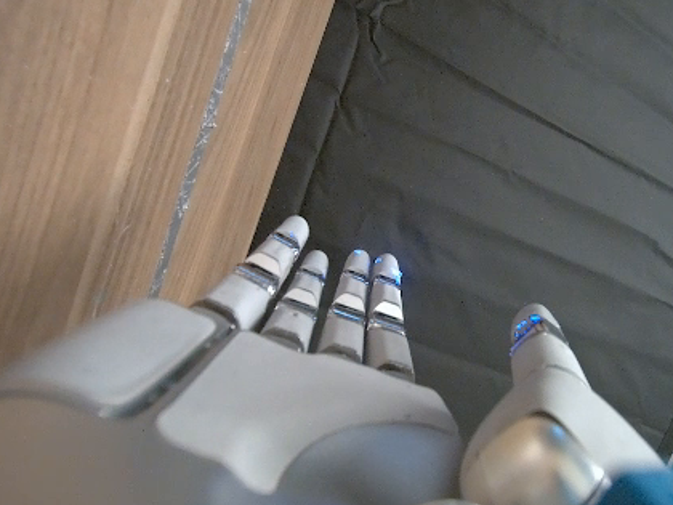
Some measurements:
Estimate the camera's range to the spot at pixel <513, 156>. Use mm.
roughly 528 millimeters
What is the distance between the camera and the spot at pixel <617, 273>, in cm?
roughly 53.3 centimeters
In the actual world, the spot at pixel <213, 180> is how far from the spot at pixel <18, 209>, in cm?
roughly 18.5 centimeters
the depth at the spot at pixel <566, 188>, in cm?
roughly 52.7 centimeters
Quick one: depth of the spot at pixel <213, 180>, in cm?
roughly 34.7 centimeters
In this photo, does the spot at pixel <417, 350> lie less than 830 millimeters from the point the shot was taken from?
yes
